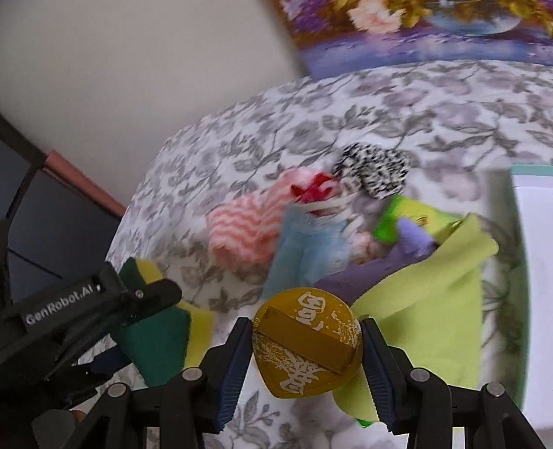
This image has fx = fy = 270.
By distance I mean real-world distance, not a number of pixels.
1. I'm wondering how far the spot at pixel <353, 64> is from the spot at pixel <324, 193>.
29.7 cm
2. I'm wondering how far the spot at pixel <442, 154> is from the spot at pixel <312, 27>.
30.7 cm
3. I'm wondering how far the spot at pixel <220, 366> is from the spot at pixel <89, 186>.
152.5 cm
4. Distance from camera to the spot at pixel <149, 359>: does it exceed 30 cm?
no
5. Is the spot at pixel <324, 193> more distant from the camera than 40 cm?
no
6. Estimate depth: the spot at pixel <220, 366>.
7.9 cm
